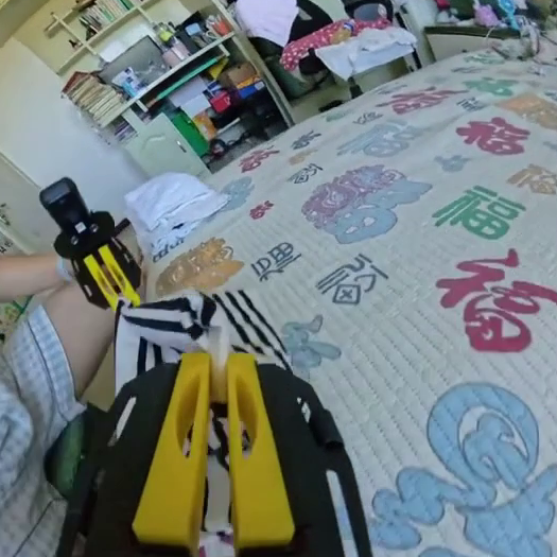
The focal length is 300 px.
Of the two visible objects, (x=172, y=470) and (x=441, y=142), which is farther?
(x=441, y=142)

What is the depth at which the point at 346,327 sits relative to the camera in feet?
0.893

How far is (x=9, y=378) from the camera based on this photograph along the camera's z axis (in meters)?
0.311

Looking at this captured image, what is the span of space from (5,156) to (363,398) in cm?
294.6

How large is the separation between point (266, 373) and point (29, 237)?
226.5 cm

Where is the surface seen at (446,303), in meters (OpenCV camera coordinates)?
(0.146, 0.014, 0.243)

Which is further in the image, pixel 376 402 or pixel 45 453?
pixel 45 453

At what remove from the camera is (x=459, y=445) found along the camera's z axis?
0.532 ft

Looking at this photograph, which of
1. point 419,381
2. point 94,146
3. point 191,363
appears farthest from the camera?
point 94,146

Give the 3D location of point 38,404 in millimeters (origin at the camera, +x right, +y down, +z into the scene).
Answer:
(-359, 170, 320)

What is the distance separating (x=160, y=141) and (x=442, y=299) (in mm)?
2050

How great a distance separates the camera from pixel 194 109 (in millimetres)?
1997

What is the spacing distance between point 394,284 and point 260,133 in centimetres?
205.9

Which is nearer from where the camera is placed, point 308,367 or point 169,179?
point 308,367

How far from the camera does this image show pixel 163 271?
52.3cm

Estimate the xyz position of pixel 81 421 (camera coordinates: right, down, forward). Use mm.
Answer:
(-309, 212, 358)

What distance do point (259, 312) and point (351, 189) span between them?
0.757 ft

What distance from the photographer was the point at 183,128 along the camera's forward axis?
1.935 metres

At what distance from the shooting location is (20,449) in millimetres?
249

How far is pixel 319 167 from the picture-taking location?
52.5 centimetres

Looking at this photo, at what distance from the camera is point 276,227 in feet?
1.469

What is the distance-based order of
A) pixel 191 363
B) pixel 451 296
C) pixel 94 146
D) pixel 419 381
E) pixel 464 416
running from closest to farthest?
pixel 191 363
pixel 464 416
pixel 419 381
pixel 451 296
pixel 94 146

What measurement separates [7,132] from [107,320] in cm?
252.0
